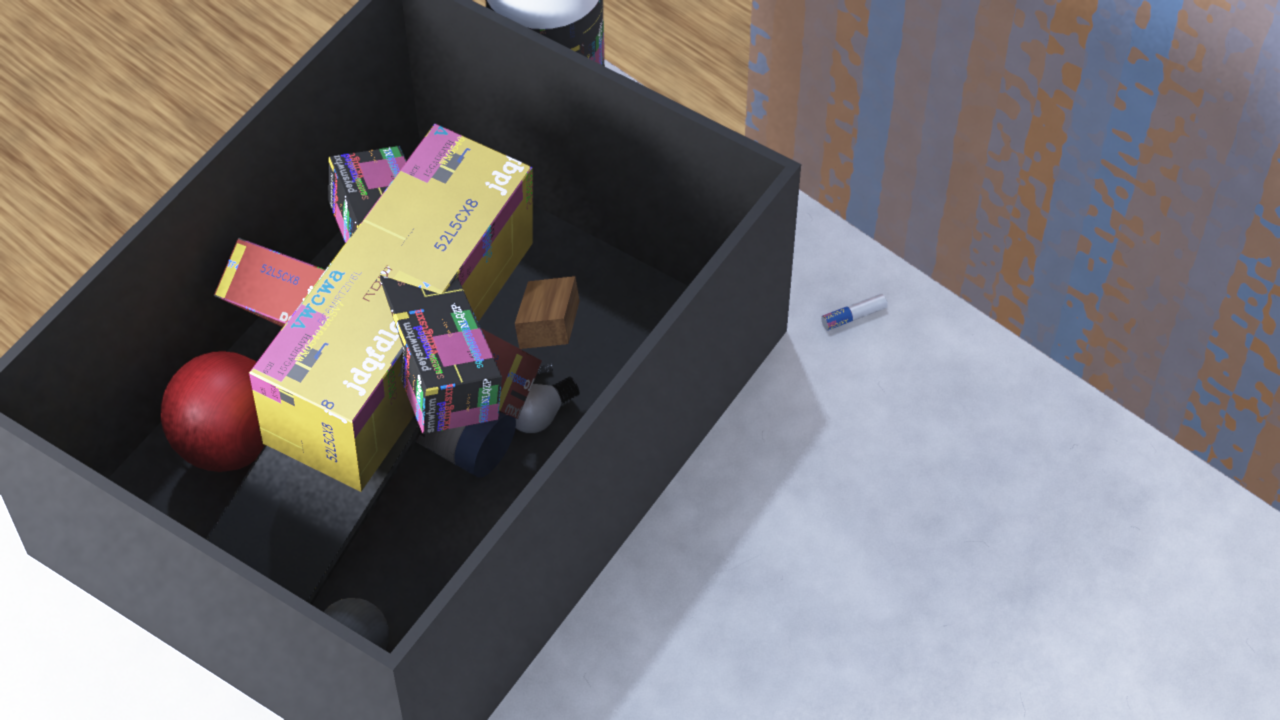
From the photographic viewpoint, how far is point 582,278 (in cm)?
151.3

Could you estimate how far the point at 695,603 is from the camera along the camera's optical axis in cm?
137.7

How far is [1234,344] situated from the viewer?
175.1 centimetres

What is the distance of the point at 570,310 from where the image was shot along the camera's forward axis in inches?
53.92

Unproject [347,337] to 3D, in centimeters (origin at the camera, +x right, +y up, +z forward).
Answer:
(-16.4, 1.3, 128.4)

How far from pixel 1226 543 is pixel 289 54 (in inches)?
63.44

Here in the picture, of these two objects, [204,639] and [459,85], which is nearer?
[204,639]

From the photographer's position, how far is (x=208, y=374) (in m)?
1.355

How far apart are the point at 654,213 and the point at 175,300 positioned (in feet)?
1.010

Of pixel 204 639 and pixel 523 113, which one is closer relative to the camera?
pixel 204 639

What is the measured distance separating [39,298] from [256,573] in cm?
141.7

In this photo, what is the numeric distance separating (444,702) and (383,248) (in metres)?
0.264

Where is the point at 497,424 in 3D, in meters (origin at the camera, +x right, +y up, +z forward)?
(-0.087, -0.039, 1.398)

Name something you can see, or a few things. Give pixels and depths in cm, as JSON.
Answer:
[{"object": "battery", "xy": [854, 311], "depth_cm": 148.9}, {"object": "box", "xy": [347, 319], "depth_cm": 129.1}]

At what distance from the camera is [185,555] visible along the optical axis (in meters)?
1.223

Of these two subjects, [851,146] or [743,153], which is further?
[851,146]

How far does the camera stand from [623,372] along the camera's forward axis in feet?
4.158

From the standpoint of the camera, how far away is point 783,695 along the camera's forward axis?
1.342 meters
